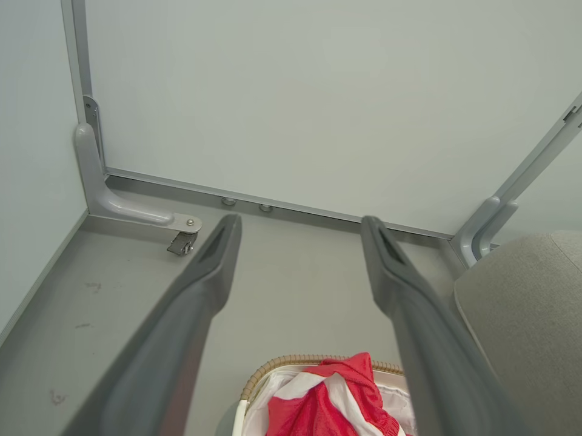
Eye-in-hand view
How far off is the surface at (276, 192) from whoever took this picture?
70.9 centimetres.
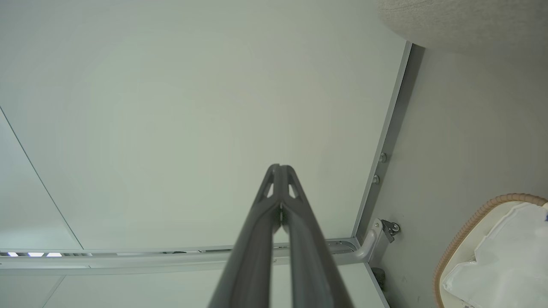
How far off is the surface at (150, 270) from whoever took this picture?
76.1 centimetres.
